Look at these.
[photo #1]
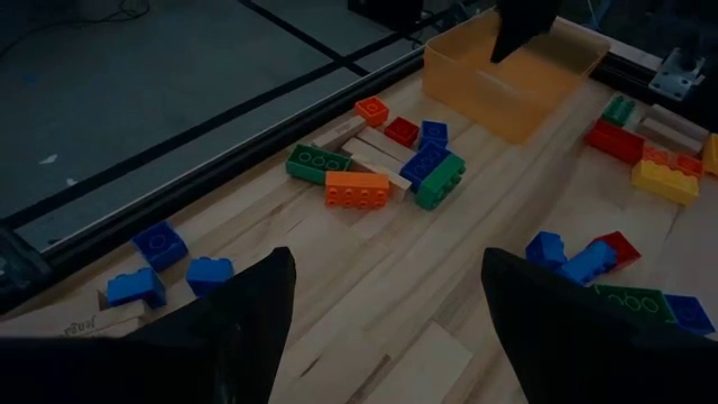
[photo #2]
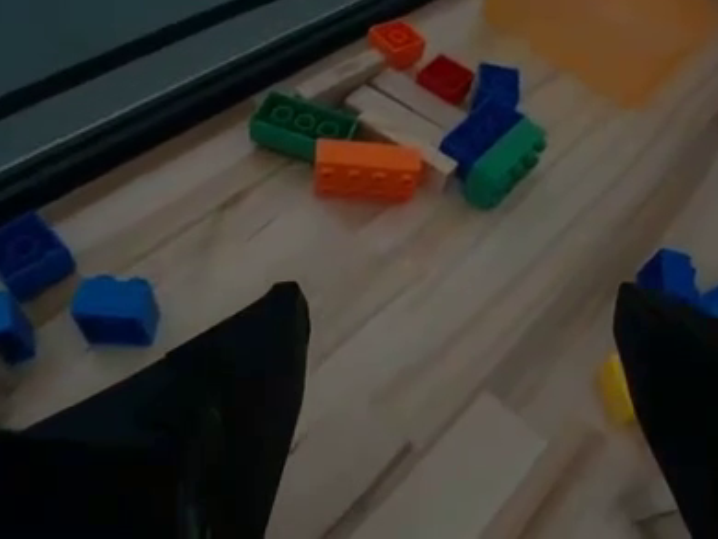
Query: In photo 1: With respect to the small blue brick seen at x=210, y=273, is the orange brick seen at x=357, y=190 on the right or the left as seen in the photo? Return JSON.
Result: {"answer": "right"}
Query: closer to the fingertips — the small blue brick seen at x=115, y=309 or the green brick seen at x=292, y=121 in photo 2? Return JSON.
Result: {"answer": "small blue brick"}
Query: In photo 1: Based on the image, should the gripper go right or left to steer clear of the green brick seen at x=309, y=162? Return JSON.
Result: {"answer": "right"}
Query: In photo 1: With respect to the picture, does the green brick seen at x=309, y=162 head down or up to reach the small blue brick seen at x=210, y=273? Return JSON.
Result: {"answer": "down"}
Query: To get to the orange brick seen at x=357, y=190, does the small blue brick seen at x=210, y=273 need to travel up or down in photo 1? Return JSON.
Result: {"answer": "up"}
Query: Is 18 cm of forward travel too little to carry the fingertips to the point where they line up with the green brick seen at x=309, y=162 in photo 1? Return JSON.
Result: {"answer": true}
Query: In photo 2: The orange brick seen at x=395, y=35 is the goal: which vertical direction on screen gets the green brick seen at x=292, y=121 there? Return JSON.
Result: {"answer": "up"}
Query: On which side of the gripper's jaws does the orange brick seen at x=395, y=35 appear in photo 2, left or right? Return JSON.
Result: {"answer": "left"}
